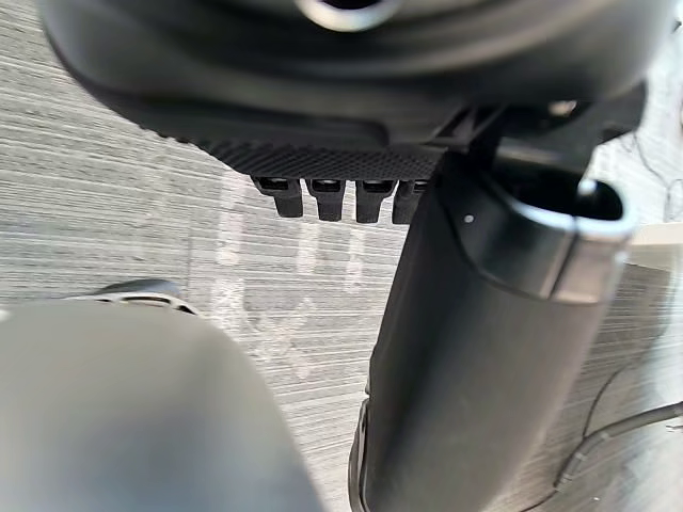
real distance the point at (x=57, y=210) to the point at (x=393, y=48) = 0.617 m
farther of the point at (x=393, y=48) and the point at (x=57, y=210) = the point at (x=57, y=210)
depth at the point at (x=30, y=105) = 0.431 m
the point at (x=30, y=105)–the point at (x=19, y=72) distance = 0.047 m
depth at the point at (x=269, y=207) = 0.623 m
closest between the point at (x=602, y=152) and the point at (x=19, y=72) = the point at (x=19, y=72)
